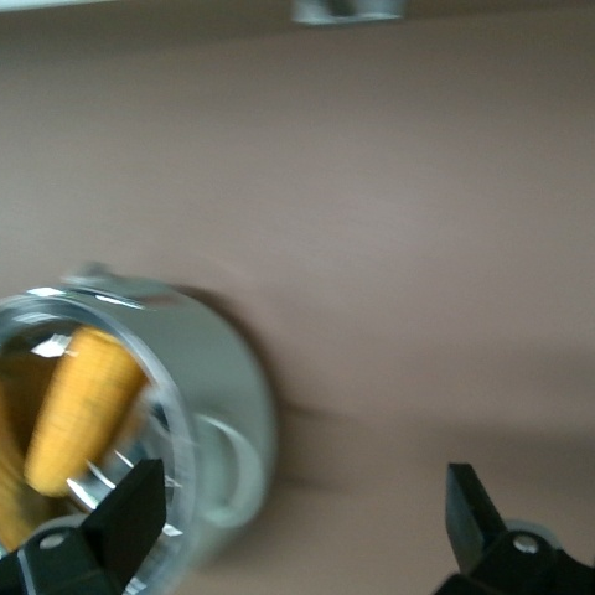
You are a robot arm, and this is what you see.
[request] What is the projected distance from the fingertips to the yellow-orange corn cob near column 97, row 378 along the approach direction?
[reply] 0.214 m
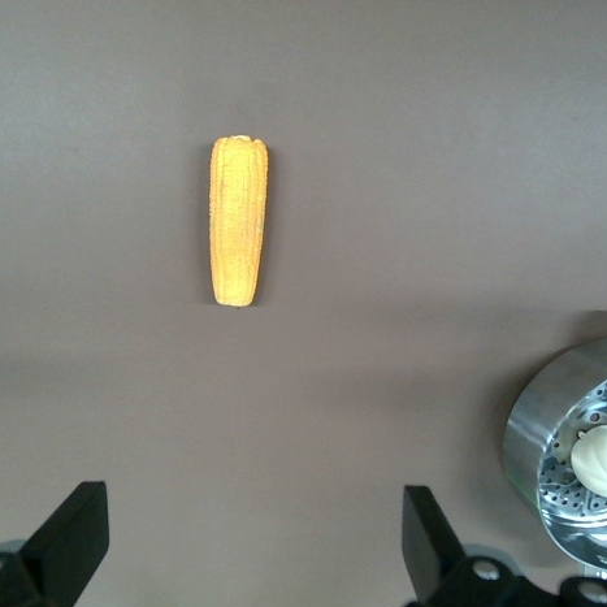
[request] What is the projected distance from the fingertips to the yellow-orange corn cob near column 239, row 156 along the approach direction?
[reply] 0.293 m
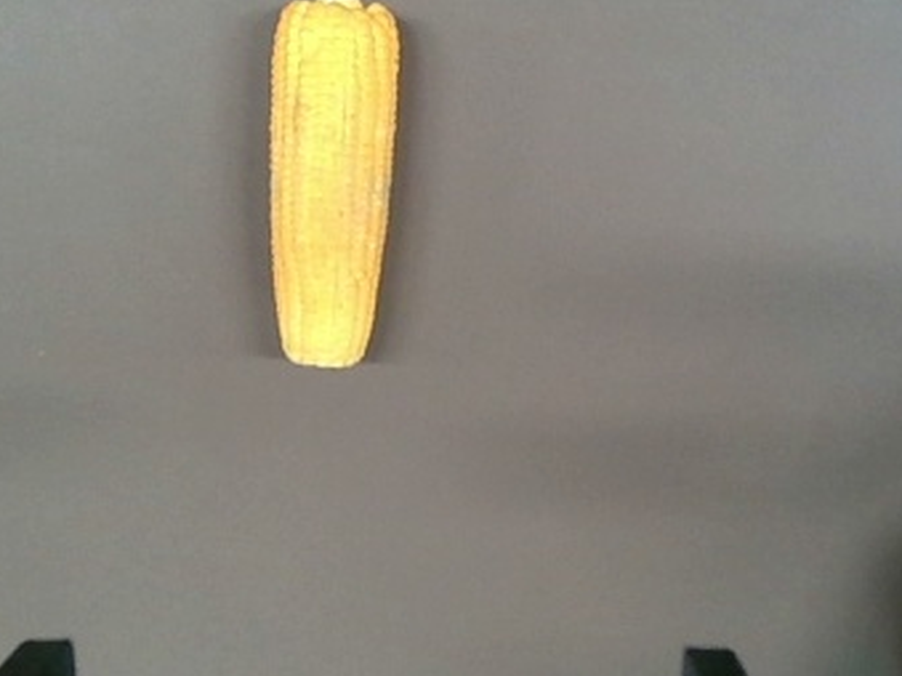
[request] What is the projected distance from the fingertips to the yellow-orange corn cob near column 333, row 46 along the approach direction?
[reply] 0.254 m
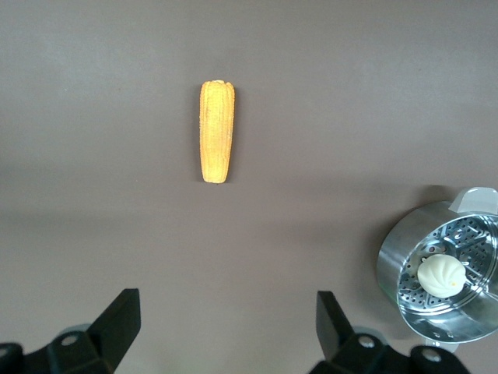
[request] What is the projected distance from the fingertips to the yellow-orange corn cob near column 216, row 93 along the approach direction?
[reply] 0.290 m
